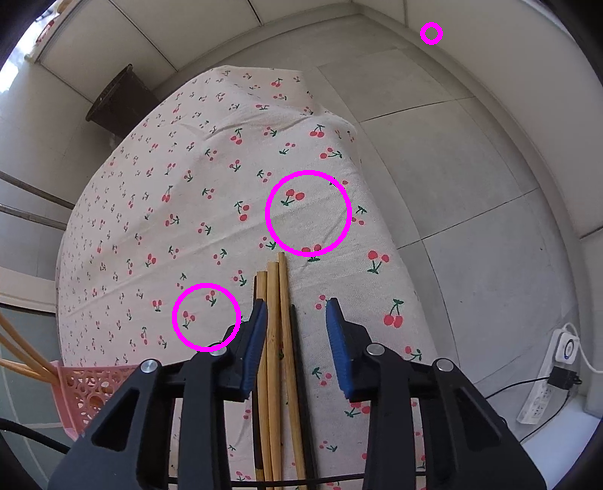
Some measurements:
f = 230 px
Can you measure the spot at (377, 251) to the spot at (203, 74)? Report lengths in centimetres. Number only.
34.0
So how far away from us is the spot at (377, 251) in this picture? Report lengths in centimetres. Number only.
14.2
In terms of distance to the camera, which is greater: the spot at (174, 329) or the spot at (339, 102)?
spot at (339, 102)
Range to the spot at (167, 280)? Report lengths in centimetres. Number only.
18.5
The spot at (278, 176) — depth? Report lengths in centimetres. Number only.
17.5
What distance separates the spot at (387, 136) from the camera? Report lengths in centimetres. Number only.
43.8
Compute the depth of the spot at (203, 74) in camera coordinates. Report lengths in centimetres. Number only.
25.1
